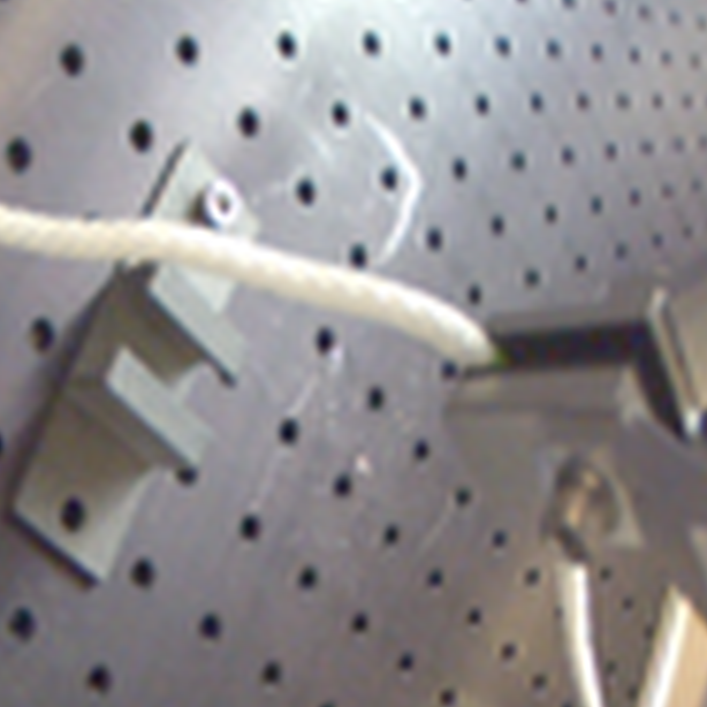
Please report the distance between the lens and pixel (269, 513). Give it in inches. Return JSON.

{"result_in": 9.3}

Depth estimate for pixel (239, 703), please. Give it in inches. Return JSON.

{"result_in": 9.0}

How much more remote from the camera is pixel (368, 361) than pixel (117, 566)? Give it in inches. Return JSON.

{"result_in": 2.2}

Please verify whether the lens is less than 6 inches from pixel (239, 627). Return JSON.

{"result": false}

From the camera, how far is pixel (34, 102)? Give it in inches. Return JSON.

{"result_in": 7.6}

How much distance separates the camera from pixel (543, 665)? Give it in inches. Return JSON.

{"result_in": 12.7}

